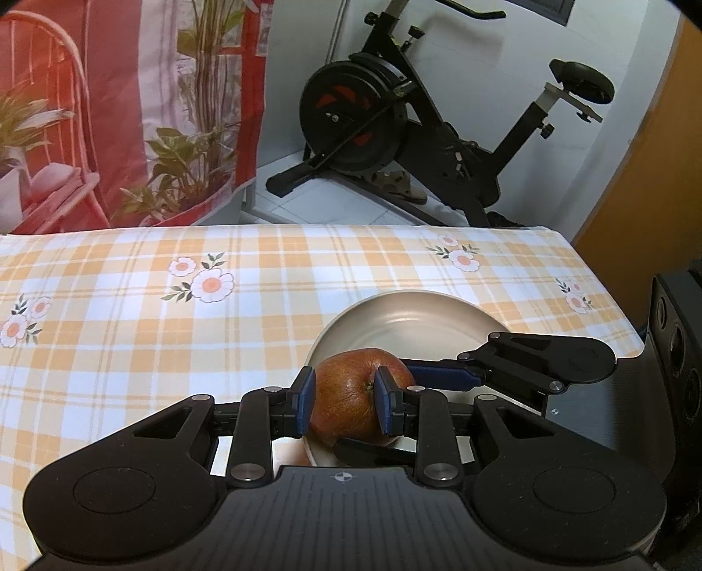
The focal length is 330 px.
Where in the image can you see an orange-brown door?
[649, 175]

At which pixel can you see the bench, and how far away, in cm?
(131, 330), 22.3 cm

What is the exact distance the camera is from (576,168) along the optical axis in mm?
962

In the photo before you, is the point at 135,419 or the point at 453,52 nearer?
the point at 135,419

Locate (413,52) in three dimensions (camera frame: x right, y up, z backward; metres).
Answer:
(0.291, 1.013, -1.055)

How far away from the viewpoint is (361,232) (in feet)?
1.194

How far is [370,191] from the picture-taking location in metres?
1.337

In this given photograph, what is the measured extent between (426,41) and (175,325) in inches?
54.45

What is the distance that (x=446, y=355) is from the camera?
10.11 inches

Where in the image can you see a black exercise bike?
(417,123)

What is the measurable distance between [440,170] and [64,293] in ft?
3.736

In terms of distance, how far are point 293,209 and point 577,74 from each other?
1066 mm

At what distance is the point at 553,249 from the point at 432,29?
112.0 cm

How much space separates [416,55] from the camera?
3.467 feet

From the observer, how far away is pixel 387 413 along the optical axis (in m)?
0.111

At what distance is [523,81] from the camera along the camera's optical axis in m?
0.890

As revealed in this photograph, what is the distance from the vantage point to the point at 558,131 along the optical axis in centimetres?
92.7

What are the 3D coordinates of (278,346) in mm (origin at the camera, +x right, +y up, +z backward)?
(-49, -37, -244)

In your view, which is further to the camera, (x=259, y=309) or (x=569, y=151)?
(x=569, y=151)

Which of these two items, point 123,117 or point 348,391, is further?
point 123,117
